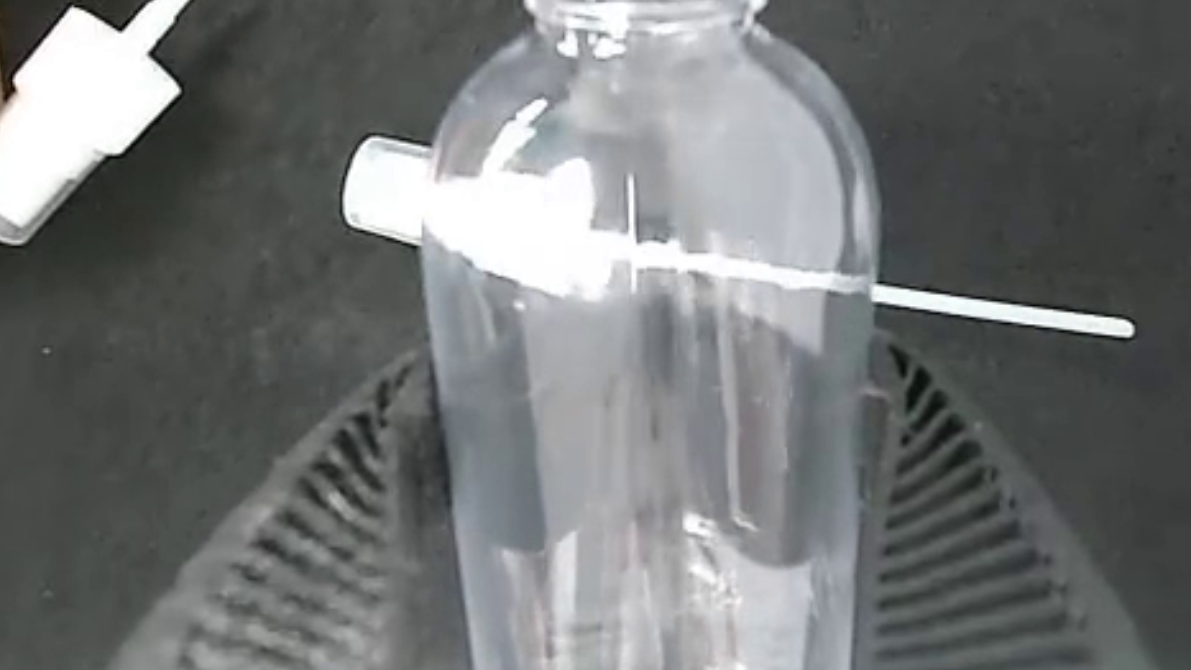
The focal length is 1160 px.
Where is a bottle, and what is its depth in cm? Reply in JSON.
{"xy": [650, 228], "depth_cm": 10.4}
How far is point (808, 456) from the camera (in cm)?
11.3
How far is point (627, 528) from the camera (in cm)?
11.0
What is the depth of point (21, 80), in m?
0.208
